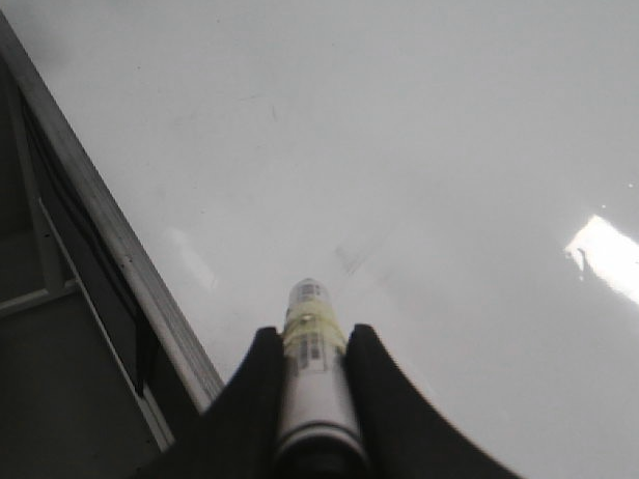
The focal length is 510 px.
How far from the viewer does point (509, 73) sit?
32.2cm

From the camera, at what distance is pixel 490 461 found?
0.067 meters

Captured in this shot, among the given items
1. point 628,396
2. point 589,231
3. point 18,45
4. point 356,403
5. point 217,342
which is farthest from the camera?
point 18,45

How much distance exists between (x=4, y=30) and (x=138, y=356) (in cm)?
36.9

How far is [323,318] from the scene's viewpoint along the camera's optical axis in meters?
0.248

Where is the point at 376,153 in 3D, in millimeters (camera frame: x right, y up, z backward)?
(37, 56, -328)

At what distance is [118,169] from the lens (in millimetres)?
375

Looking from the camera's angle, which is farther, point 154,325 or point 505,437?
point 154,325

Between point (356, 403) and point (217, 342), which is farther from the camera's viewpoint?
point (217, 342)

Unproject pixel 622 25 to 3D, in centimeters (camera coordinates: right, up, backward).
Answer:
(18.5, 13.1, -31.0)

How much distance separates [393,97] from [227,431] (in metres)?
0.299

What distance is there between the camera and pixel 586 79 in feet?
1.003

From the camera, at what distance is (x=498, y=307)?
0.910 ft

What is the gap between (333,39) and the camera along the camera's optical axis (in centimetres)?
36.9

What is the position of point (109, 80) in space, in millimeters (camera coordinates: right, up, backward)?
(-170, 129, -411)

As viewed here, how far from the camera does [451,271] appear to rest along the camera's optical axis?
290 mm

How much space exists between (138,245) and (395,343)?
0.185 m

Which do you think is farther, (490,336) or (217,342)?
(217,342)

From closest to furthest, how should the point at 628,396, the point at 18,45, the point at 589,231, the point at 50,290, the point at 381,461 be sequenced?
the point at 381,461 → the point at 628,396 → the point at 589,231 → the point at 18,45 → the point at 50,290

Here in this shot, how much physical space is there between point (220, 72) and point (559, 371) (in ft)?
0.996

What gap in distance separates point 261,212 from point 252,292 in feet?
0.178

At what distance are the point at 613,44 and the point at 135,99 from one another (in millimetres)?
334

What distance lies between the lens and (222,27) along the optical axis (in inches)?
15.86
